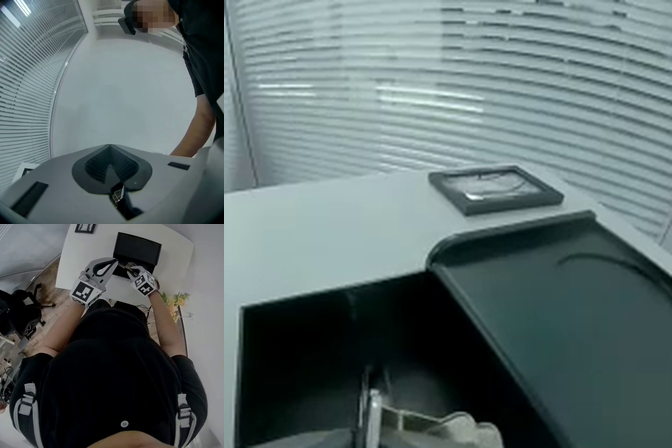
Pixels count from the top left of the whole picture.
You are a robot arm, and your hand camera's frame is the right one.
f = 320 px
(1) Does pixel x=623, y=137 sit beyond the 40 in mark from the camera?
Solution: no
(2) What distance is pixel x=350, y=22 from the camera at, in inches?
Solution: 29.1 in
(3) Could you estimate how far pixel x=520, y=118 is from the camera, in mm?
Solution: 727 mm
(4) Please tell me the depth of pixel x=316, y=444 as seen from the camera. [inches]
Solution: 2.9 in
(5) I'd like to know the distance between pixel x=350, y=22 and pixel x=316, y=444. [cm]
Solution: 90.5 cm
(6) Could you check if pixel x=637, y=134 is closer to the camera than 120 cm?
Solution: yes
